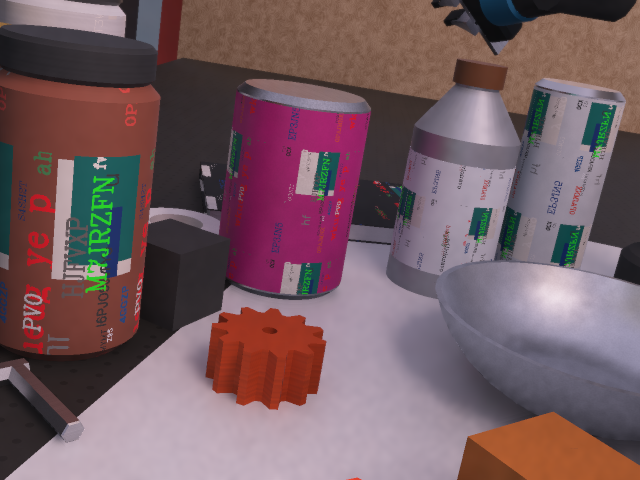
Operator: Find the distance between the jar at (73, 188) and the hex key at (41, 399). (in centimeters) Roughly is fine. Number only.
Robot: 8
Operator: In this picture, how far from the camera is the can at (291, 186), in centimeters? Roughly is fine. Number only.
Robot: 41
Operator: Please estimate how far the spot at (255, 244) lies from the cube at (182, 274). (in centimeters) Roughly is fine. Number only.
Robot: 6
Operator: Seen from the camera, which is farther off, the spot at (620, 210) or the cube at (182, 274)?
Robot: spot at (620, 210)
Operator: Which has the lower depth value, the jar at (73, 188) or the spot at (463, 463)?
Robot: spot at (463, 463)
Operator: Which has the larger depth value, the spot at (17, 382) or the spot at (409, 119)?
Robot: spot at (409, 119)
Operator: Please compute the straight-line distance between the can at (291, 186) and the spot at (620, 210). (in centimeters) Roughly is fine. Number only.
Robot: 51
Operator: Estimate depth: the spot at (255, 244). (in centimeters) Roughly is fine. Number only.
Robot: 42
